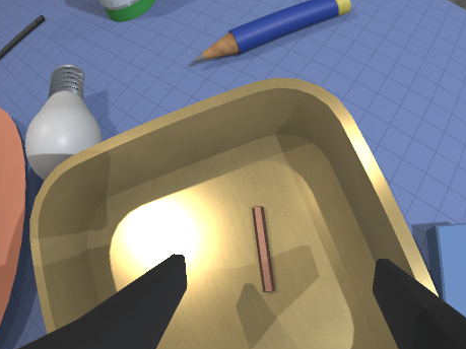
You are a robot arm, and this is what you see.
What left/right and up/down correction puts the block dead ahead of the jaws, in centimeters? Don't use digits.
Nine centimetres to the right and one centimetre down
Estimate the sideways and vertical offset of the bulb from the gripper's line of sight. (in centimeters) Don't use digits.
Twelve centimetres to the left and six centimetres up
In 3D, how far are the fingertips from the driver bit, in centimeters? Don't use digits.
Four centimetres
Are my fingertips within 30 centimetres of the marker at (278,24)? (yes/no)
Yes
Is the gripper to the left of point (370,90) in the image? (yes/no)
Yes
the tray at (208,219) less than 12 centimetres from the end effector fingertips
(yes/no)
Yes
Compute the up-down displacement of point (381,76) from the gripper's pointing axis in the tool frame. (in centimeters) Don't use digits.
Nine centimetres up
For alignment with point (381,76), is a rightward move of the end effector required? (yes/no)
Yes
